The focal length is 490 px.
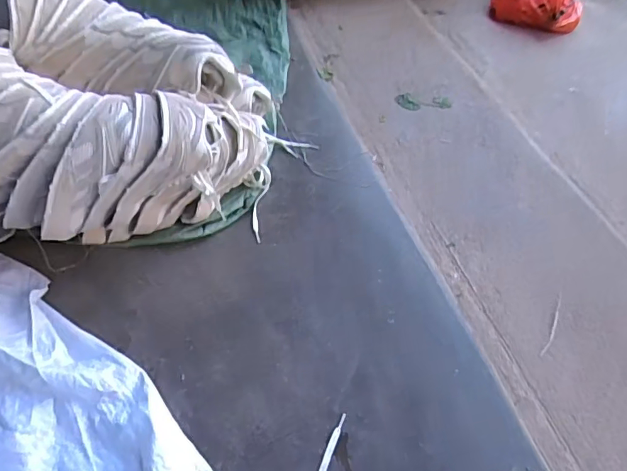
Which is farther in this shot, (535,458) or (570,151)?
(570,151)

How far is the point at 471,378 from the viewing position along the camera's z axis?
737 mm

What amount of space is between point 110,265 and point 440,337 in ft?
1.870

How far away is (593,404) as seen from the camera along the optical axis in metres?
0.726

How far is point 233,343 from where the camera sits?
2.533 ft

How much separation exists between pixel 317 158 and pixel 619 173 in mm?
681

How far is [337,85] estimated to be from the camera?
1173 millimetres

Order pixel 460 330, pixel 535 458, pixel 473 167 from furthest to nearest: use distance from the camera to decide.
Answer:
1. pixel 473 167
2. pixel 460 330
3. pixel 535 458

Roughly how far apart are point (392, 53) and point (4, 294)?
39.76 inches

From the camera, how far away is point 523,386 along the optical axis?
0.748 m

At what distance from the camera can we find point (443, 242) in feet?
2.973

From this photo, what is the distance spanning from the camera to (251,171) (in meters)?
0.942

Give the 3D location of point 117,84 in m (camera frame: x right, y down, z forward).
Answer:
(-0.311, -0.241, 0.795)

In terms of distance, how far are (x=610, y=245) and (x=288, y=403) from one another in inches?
26.24

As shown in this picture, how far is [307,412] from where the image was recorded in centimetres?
71.2

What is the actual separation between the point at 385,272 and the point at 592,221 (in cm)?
43.1

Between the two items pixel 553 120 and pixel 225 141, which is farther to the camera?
pixel 553 120

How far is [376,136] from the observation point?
1073 millimetres

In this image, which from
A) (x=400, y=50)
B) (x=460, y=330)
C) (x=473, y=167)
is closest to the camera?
(x=460, y=330)

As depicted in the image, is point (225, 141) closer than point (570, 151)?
Yes

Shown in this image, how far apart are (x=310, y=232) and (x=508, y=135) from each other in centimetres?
52.0

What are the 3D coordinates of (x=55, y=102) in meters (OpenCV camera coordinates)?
(-0.355, -0.184, 0.698)

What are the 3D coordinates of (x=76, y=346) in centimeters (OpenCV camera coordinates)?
(-35.4, 16.5, 76.7)
